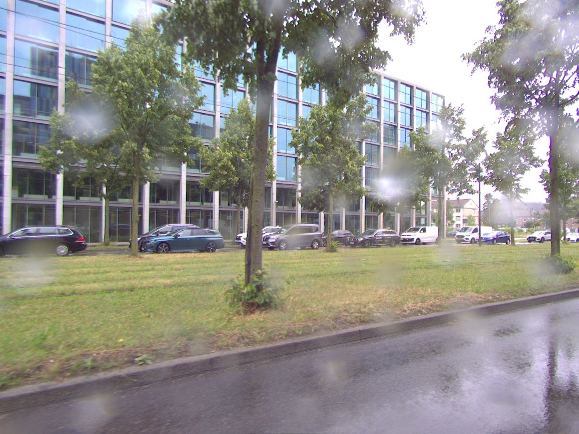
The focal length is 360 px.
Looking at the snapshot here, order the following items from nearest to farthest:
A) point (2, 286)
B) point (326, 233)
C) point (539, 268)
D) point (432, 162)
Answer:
point (2, 286)
point (539, 268)
point (326, 233)
point (432, 162)

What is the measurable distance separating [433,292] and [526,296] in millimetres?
1878

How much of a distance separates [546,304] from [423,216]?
58987 mm

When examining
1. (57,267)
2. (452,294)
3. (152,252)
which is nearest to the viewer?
(452,294)

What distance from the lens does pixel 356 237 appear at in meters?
28.3

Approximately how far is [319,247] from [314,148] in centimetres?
557

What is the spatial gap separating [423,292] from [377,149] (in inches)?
1977

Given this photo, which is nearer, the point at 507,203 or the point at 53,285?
the point at 53,285

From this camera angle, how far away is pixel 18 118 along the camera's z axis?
31741mm

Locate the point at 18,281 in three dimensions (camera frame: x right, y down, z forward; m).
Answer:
(-6.22, 1.43, 8.28)

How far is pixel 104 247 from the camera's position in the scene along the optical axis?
78.3ft

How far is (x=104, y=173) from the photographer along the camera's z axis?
997 inches

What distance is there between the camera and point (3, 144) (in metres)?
31.0

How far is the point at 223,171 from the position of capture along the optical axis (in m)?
27.5

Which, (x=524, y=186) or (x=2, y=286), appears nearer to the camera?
(x=2, y=286)

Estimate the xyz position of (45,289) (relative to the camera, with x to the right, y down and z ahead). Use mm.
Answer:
(-4970, 1431, 7342)

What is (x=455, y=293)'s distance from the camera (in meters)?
6.63

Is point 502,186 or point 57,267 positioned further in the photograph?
point 502,186

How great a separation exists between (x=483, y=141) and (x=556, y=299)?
19.1 meters

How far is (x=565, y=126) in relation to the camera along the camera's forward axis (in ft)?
38.5

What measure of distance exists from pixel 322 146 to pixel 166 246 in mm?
10695

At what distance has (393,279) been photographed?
8.85 m

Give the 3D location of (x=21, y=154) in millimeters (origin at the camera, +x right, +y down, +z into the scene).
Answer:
(-23665, -5278, 31873)
